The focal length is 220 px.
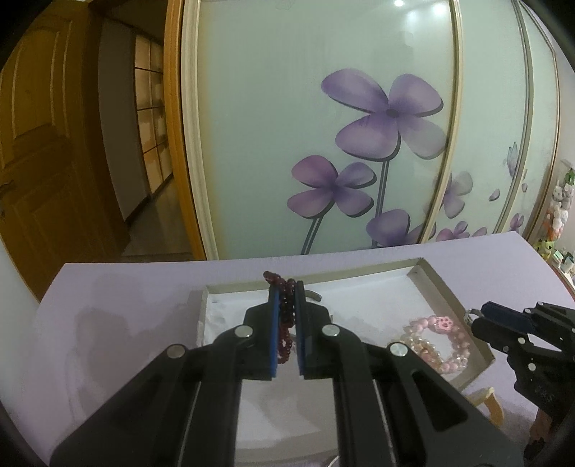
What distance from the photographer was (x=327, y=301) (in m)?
0.25

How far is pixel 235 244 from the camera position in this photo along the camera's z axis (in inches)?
27.81

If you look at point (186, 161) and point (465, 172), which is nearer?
point (186, 161)

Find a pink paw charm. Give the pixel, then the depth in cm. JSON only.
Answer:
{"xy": [446, 322], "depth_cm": 20.0}

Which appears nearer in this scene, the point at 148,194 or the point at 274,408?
the point at 274,408

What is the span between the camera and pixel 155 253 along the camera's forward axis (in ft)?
4.93

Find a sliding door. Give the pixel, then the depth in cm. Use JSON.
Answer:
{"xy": [323, 126], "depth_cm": 52.7}

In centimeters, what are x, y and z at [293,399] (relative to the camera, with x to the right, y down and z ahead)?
(0.6, 14.7, 15.6)

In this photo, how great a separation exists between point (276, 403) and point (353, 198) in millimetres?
617

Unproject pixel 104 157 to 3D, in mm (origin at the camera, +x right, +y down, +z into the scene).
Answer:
(-1333, -560, 1125)

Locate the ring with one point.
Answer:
(469, 317)

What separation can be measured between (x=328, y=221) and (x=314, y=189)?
0.12 m

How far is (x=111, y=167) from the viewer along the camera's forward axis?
133.6 centimetres

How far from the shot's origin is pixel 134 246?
5.080 feet

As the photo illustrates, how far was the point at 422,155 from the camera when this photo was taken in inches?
23.55

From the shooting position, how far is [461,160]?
25.56 inches

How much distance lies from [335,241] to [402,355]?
706 mm

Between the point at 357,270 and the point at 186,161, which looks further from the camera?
the point at 186,161

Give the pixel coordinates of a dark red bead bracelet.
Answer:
[286, 316]

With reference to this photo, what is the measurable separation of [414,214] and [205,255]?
2.508 feet

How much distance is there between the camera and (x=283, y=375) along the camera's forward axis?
0.18 meters
